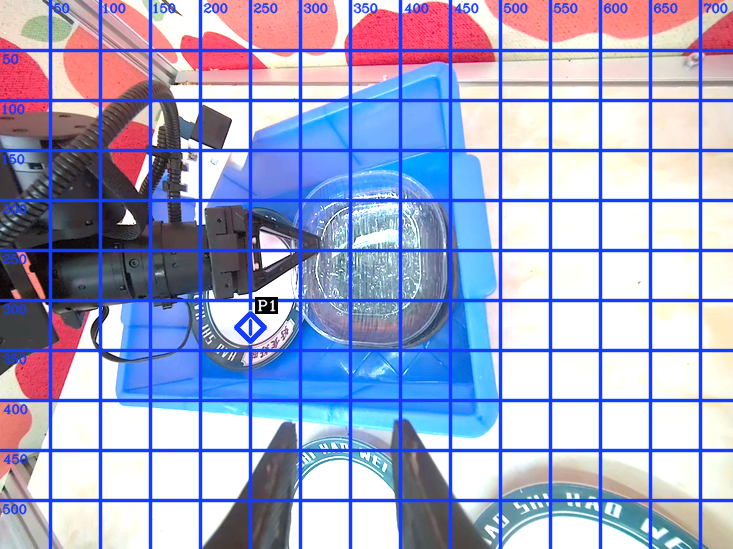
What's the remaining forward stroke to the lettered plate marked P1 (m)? 0.234 meters
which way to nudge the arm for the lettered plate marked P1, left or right left
